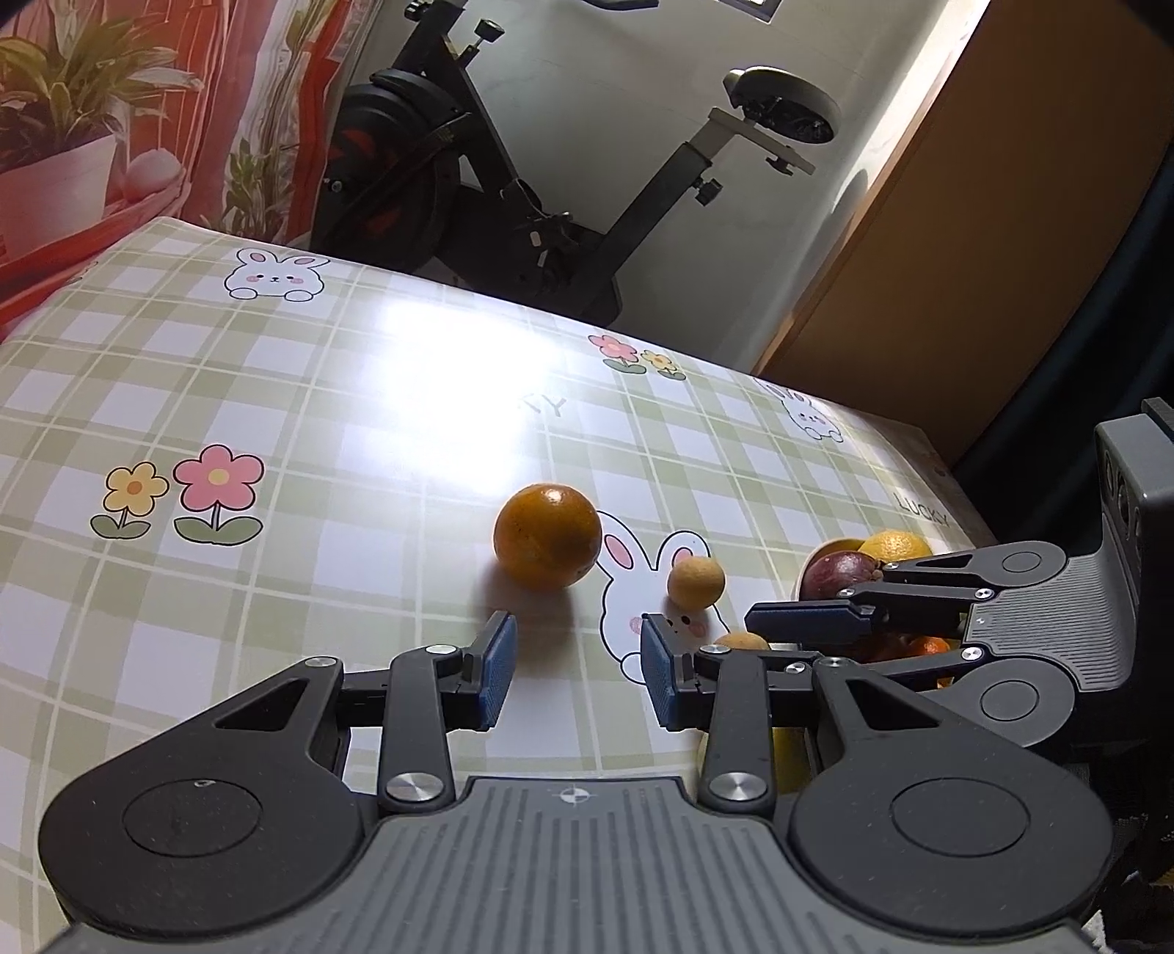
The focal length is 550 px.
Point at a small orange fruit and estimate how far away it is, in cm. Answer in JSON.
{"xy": [548, 531], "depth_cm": 20.5}
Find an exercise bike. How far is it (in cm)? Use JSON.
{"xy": [397, 207], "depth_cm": 97.0}
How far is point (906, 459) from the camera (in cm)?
52.4
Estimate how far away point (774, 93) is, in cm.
61.3
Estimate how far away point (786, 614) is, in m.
0.217
